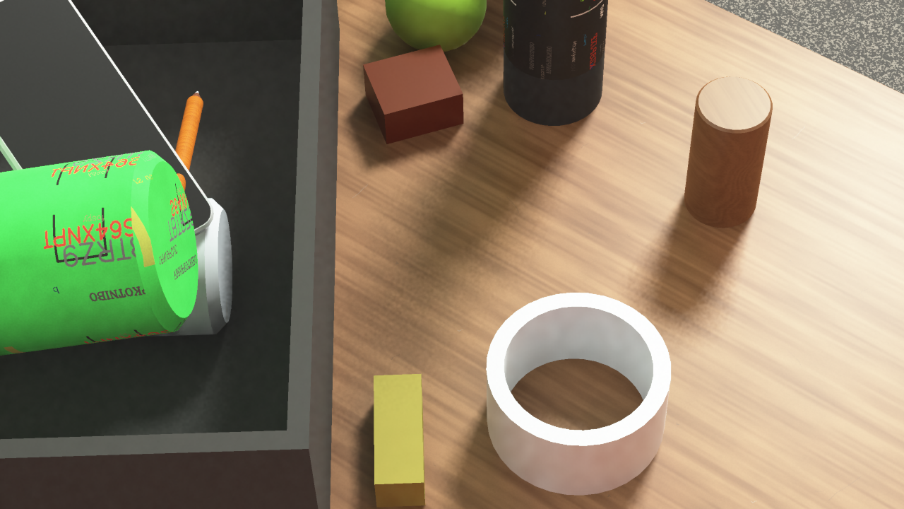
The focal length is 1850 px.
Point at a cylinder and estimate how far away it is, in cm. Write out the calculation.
Location: (727, 151)
Opposite edges: (690, 146), (763, 158)
Apparent span = √((763 - 690)² + (158 - 146)²) = 74 px
Actual span ≈ 4.0 cm
Distance = focal length · actual span / apparent span = 1850 · 4.0 / 74 = 100.0 cm
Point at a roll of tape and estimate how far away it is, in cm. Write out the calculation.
Location: (577, 338)
Opposite edges: (578, 293), (578, 495)
Apparent span = 495 - 293 = 202 px
Actual span ≈ 10.5 cm
Distance = focal length · actual span / apparent span = 1850 · 10.5 / 202 = 96.2 cm
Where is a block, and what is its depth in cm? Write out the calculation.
Location: (398, 440)
Opposite edges: (374, 441), (423, 440)
Apparent span = √((423 - 374)² + (441 - 440)²) = 49 px
Actual span ≈ 2.5 cm
Distance = focal length · actual span / apparent span = 1850 · 2.5 / 49 = 94.4 cm
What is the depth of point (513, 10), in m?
1.043
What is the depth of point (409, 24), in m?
1.106
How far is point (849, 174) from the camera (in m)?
1.074
